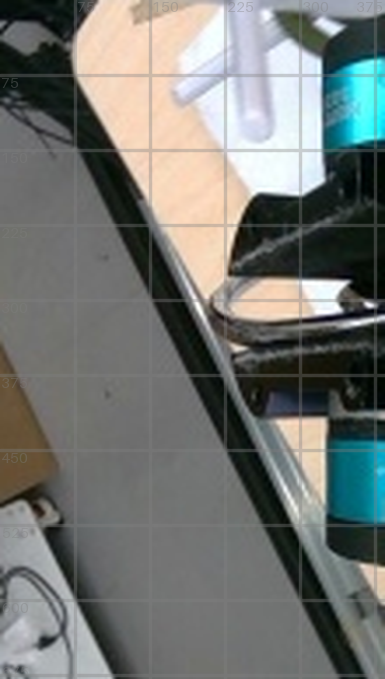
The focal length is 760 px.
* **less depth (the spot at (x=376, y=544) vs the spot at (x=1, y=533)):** the spot at (x=376, y=544)
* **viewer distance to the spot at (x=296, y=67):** 0.41 m
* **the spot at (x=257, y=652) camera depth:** 1.55 m
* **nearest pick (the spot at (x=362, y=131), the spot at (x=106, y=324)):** the spot at (x=362, y=131)
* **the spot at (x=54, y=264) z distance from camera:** 1.66 m
